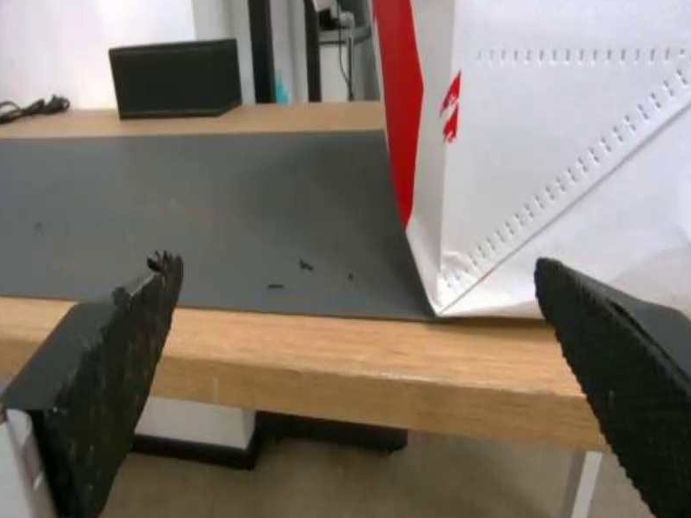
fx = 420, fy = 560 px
Checking point (231, 45) against the bag at (603, 149), the farther from the camera turns out to be point (231, 45).
Checking point (346, 155) against point (594, 53), the farther from the camera turns out to be point (346, 155).
Checking point (477, 202) against point (178, 508), the farther from the camera turns out to be point (178, 508).
Checking point (607, 156) against point (267, 234), the farther from the camera turns out to be point (267, 234).
